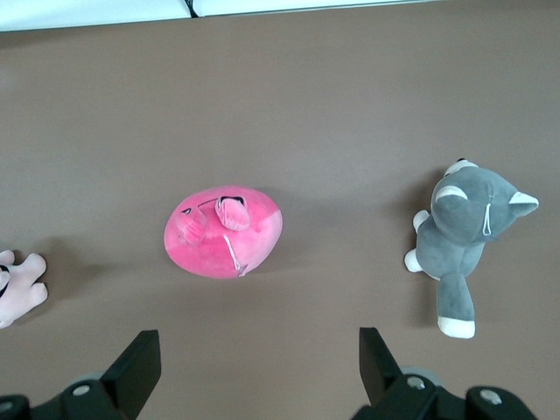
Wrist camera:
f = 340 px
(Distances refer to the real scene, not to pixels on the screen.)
> Could you work out the distance between the point at [494, 36] and the point at [207, 309]?
About 72.2 cm.
> What's the camera depth reading for the point at [311, 172]?
About 62.0 cm.
> Is there a pink toy in view? True or false?
True.
